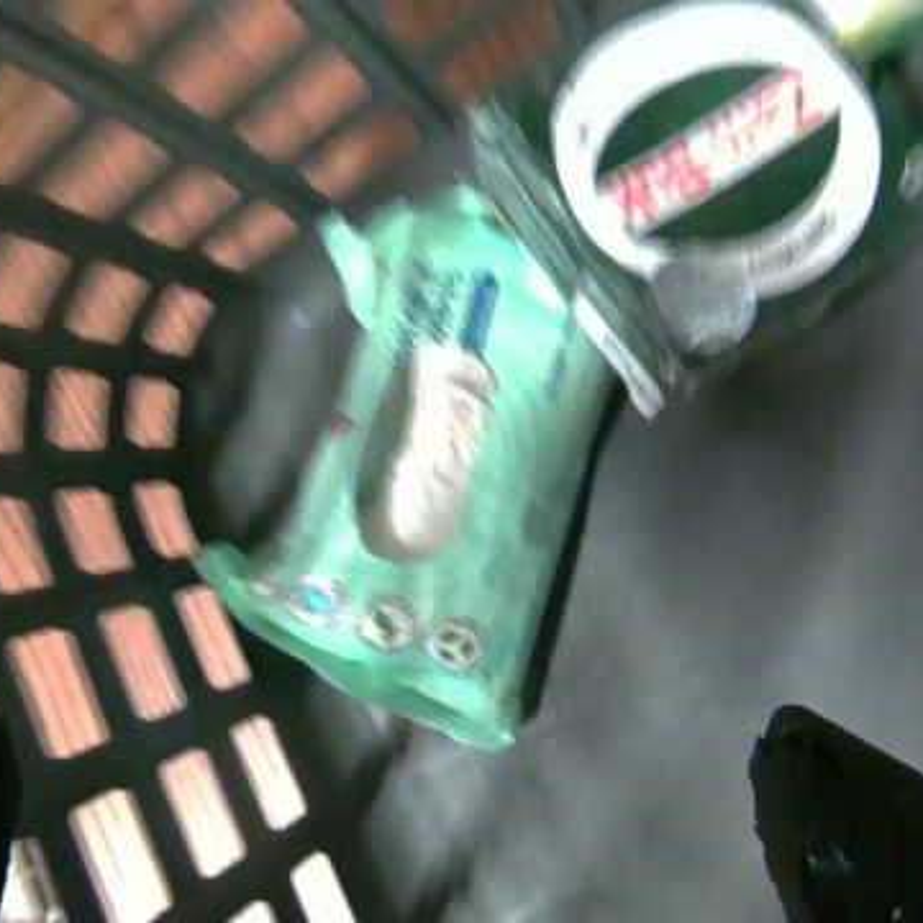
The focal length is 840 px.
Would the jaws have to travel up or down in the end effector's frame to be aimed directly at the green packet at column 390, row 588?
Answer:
Down
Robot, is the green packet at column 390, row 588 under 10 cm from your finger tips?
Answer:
Yes
